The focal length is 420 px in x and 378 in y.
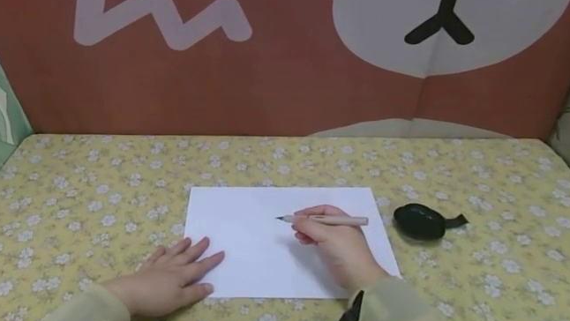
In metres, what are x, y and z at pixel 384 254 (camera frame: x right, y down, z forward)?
(0.136, 0.144, 0.622)

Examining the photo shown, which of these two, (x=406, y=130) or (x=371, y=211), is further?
(x=406, y=130)

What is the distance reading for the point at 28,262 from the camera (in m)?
0.56

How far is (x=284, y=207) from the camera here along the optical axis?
0.68 m

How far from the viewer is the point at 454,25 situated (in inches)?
26.19

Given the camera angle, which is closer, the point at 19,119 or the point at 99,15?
the point at 99,15

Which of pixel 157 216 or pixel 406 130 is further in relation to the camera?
pixel 406 130

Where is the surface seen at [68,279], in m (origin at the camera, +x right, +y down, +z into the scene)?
(-0.294, 0.181, 0.551)

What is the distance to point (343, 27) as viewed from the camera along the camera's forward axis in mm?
662

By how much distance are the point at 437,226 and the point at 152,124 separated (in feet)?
1.71

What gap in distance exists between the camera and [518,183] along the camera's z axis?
0.75 metres

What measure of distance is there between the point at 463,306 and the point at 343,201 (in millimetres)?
219

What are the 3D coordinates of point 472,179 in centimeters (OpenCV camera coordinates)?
(31.2, 3.2, 75.5)

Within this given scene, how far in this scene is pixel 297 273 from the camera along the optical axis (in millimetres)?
582

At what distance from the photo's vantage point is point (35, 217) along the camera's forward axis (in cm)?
62.7

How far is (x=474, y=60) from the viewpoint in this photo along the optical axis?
70.8 cm

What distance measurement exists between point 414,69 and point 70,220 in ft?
2.04

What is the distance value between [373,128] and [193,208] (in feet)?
1.25

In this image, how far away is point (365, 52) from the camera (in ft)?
2.28

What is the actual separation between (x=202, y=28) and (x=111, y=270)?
1.393ft

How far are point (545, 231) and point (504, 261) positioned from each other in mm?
98
